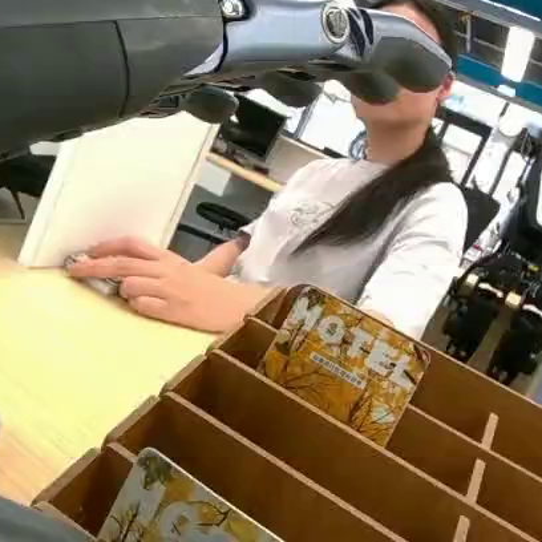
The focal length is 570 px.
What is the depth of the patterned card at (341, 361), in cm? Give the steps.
Actual span ≈ 5.4 cm
Edges: (280, 328), (410, 399)
Span in the image = √((410 - 280)² + (399 - 328)²) = 148 px
Distance from the camera = focal length × actual span / span in the image = 570 × 5.4 / 148 = 20.8 cm
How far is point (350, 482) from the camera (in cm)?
18.5
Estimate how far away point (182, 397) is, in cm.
19.2
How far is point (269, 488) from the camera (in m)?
0.169
